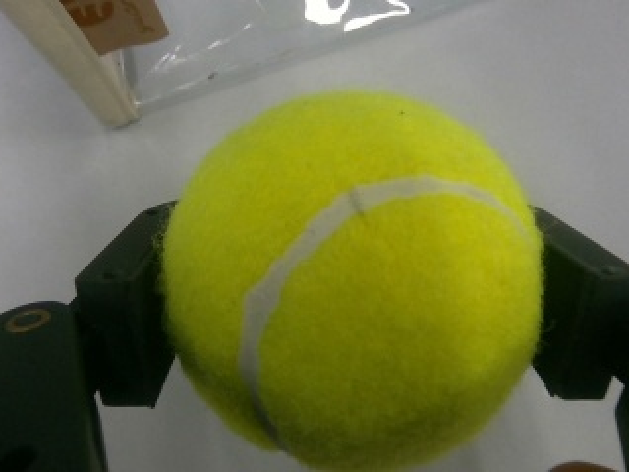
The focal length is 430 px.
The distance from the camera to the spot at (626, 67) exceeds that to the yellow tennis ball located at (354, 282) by 2.6 inches.
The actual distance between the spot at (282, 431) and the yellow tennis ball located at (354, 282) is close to 1.0 inches.
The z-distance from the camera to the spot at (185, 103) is 5.1 inches.
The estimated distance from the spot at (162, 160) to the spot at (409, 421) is 4.0 inches.
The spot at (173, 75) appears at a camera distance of 5.1 inches.
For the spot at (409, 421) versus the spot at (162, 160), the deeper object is the spot at (162, 160).
